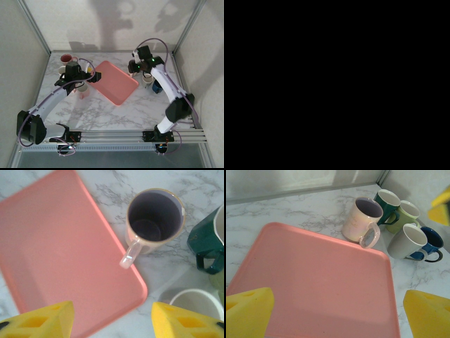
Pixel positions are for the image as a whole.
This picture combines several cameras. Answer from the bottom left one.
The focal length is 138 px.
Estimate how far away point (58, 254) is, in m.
0.321
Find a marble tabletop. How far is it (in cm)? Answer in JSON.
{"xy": [168, 180], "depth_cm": 33.2}
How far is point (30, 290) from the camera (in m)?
0.313
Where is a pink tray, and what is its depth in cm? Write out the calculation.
Location: (59, 247)
Edge pixels: (18, 192), (101, 328)
Apparent size = √((101 − 18)² + (328 − 192)²) = 159 px
Real size ≈ 38.3 cm
Distance = focal length × real size ÷ apparent size = 138 × 38.3 ÷ 159 = 33.2 cm
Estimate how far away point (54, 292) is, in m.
0.309
